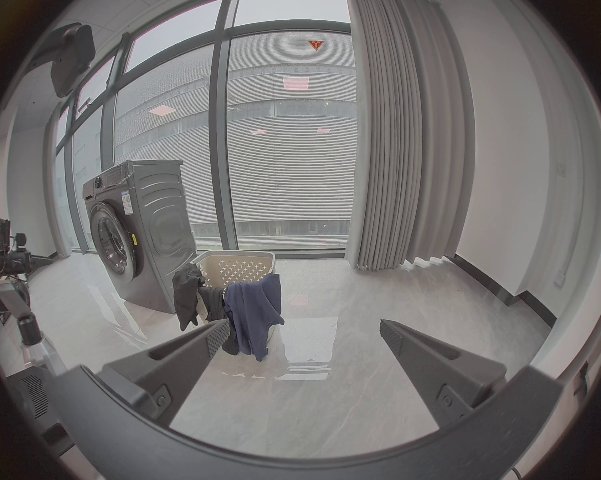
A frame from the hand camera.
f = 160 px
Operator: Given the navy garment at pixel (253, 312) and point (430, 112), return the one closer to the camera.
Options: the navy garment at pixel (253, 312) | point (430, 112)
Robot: the navy garment at pixel (253, 312)
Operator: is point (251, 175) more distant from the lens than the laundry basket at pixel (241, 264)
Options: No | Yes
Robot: Yes
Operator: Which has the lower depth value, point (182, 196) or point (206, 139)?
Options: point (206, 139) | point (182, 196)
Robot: point (182, 196)
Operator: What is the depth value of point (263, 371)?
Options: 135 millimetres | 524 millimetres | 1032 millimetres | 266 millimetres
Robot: 524 millimetres
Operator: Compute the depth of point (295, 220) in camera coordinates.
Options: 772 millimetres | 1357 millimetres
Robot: 1357 millimetres
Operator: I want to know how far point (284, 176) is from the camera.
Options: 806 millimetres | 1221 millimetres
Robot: 1221 millimetres
